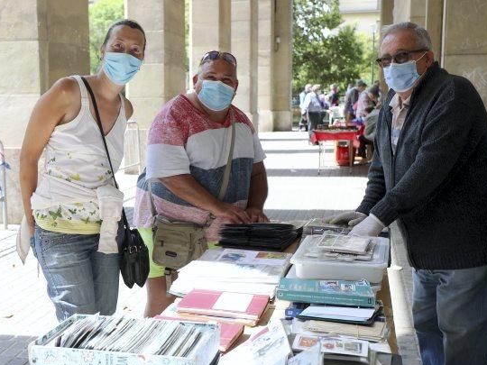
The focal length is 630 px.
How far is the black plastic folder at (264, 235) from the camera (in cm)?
294.9
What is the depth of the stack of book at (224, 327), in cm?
195.8
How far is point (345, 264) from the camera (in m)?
2.207
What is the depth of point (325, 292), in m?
2.088
